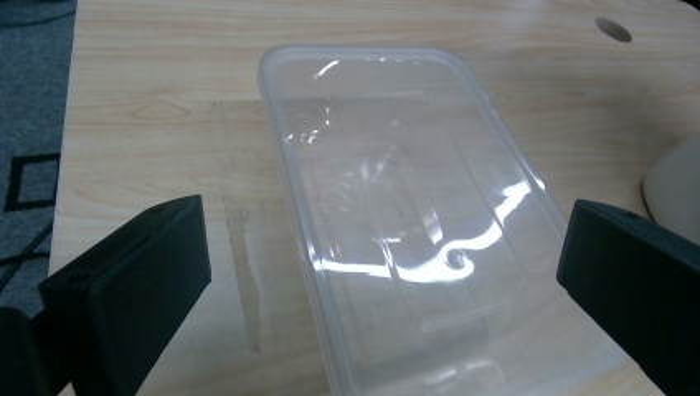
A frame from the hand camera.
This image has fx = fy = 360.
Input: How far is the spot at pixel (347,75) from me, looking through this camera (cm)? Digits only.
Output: 27.2
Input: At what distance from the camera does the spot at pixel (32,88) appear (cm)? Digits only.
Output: 91.8
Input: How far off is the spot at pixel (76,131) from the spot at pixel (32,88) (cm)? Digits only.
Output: 101.7
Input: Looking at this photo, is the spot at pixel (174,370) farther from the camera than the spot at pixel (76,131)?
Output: No
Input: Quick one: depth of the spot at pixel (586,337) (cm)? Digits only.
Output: 20.3
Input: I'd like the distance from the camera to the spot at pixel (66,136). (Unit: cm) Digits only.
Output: 19.3
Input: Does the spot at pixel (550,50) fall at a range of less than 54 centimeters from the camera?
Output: Yes
